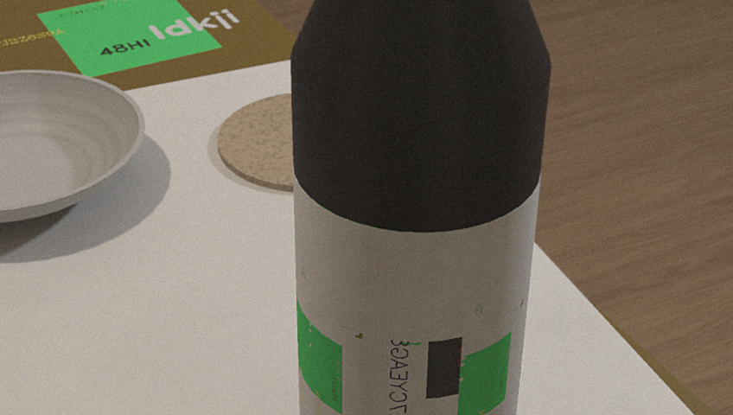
depth to pixel (15,86) (millimetres): 695
depth to pixel (416,290) (millimetres): 371
depth to pixel (284,263) (millimetres): 599
depth to pixel (630,328) (millimetres): 1638
depth to pixel (666,137) (millimetres): 2039
depth to pixel (492,298) (millimetres): 382
d(pixel (597,16), pixel (416,290)) (millimetres): 2116
pixel (15,86) → pixel (630,328) length (millimetres): 1106
